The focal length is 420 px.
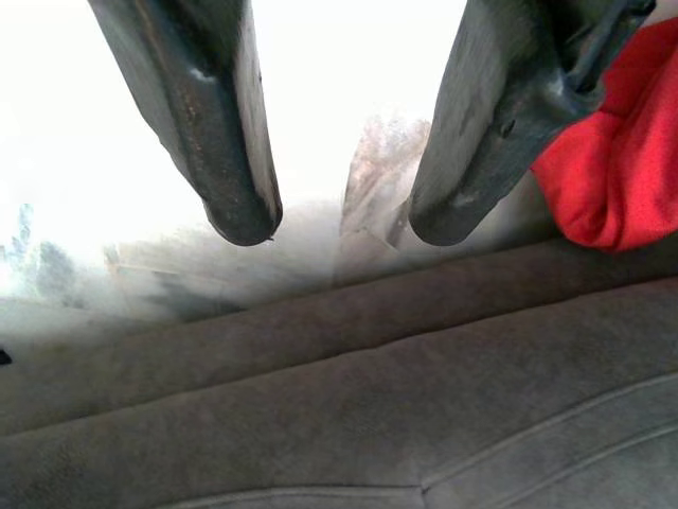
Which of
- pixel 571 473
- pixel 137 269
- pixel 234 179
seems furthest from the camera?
pixel 137 269

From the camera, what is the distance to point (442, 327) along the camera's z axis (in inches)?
19.05

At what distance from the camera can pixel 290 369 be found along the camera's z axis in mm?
446

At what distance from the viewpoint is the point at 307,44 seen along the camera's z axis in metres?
0.492

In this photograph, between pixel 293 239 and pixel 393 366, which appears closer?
pixel 393 366

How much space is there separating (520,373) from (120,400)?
0.422 m

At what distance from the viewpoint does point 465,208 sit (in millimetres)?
80

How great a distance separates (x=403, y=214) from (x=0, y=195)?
0.551 meters

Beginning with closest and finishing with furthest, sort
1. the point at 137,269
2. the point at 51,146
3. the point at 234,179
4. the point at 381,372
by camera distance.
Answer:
the point at 234,179 < the point at 381,372 < the point at 51,146 < the point at 137,269

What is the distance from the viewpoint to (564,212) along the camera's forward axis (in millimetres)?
543

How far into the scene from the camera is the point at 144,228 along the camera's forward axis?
594 millimetres

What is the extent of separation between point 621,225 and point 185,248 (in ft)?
1.907

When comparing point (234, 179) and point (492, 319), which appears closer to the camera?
point (234, 179)

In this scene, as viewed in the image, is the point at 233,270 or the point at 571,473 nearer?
the point at 571,473

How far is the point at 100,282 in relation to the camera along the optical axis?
0.631 metres

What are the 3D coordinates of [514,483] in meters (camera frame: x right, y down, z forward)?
(0.142, 0.189, 0.342)

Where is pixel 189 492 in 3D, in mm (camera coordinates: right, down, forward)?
(-128, 200, 349)

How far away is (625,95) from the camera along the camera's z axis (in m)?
0.478

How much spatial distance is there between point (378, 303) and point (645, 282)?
32.0cm

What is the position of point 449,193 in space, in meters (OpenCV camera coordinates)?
(0.020, -0.011, 0.079)

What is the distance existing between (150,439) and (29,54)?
0.428 metres

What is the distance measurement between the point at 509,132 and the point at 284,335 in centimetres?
48.5

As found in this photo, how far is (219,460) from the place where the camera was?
0.366 m
